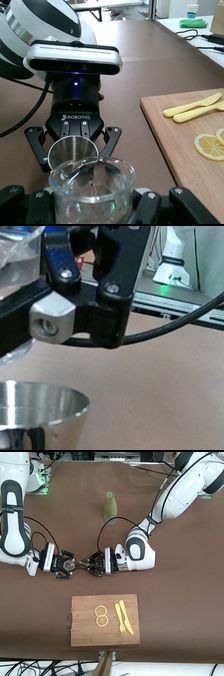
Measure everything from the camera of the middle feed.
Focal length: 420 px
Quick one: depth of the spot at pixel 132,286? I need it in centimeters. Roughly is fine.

Roughly 18 cm.

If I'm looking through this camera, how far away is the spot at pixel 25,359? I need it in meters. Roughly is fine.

Looks like 0.58 m.

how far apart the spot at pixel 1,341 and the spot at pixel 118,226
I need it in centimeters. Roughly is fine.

That's roughly 9 cm.

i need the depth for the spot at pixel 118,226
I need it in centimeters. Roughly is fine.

21 cm or so.

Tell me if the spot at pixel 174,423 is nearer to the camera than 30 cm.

No

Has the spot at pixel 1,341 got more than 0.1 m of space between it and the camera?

Yes

